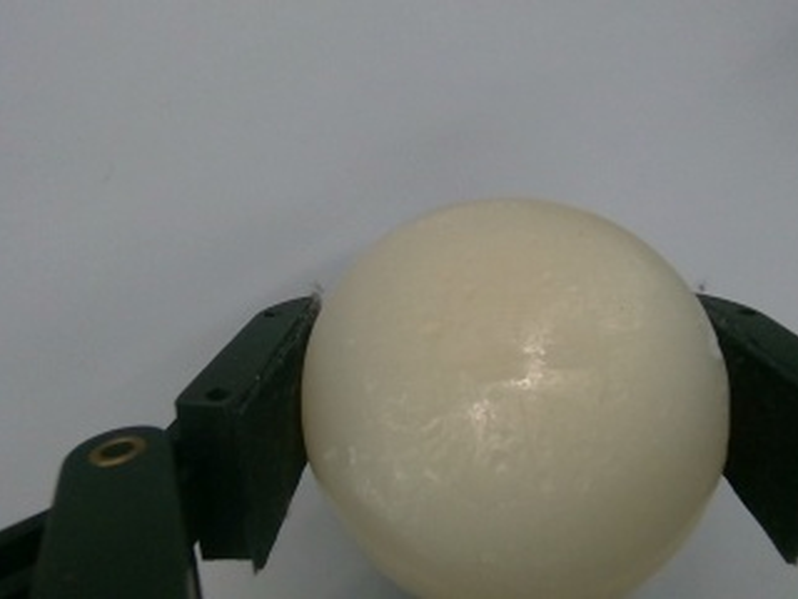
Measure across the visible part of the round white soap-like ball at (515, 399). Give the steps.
Physical size ≈ 6.0 cm
Endpoints: (302, 399), (726, 399)
Size in the image = 726 − 302 = 424 px
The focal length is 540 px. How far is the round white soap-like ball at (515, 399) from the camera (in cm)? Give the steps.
Depth = focal length × physical size / size in the image = 540 × 6.0 / 424 = 7.6 cm
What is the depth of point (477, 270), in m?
0.079
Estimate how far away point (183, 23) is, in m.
0.213
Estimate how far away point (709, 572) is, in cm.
12.1
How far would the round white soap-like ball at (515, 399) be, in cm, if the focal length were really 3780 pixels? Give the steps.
Depth = focal length × physical size / size in the image = 3780 × 6.0 / 424 = 53.5 cm
